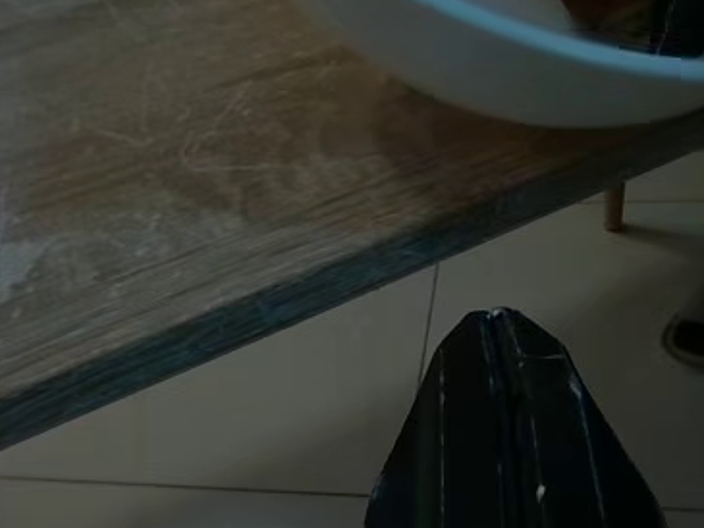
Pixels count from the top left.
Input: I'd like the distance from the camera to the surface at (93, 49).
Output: It's roughly 23.2 centimeters from the lens.
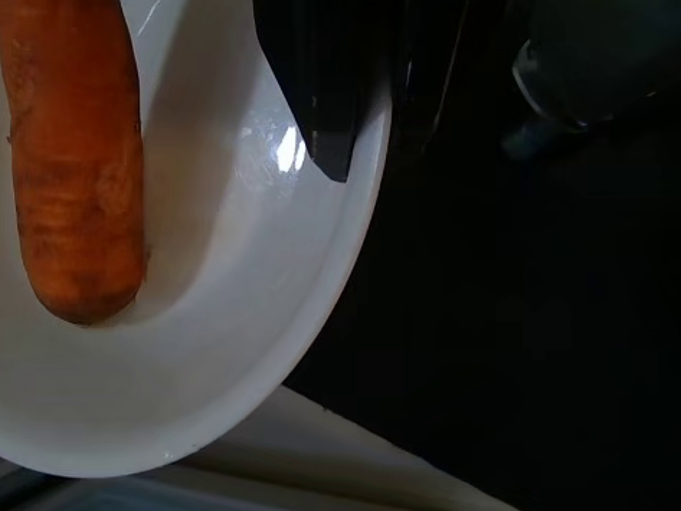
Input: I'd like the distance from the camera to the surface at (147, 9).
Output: It's roughly 14.9 centimeters from the lens.
